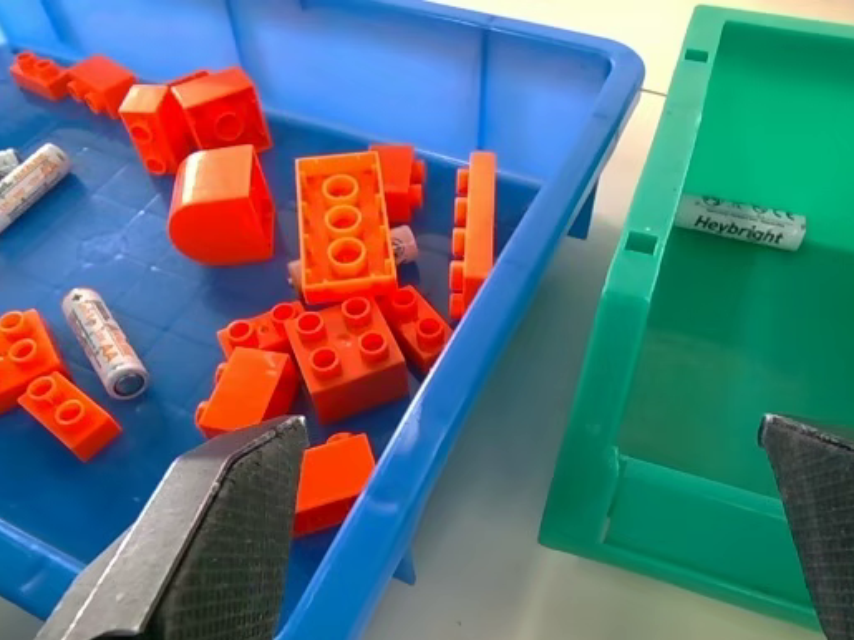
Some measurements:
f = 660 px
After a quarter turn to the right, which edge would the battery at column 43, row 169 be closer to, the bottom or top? top
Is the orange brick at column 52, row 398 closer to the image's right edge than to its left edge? no
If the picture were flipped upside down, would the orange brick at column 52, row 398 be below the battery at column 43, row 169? no
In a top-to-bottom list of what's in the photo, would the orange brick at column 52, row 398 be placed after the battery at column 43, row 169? yes
